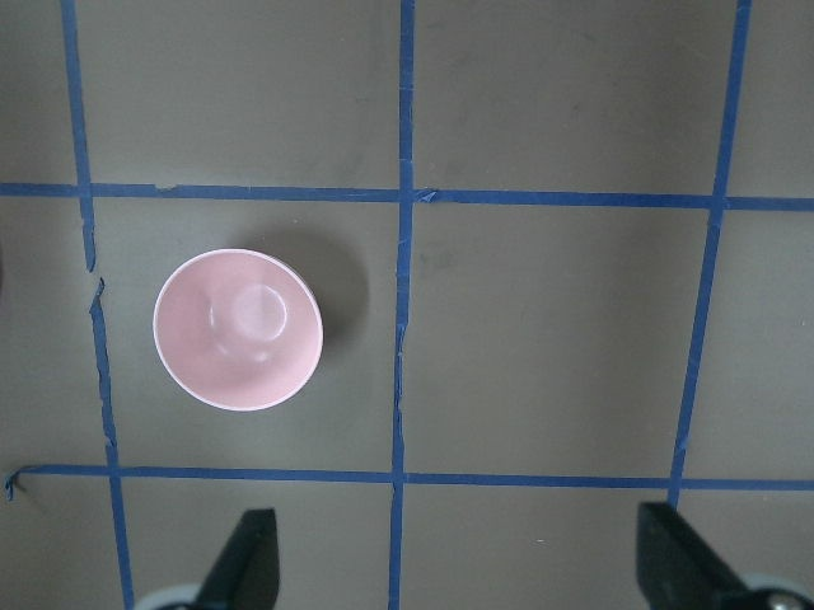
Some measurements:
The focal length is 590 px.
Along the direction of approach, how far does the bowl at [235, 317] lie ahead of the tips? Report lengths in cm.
30.5 cm from the fingertips.
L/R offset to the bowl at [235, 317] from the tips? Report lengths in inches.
Maybe 5.9 in to the left.
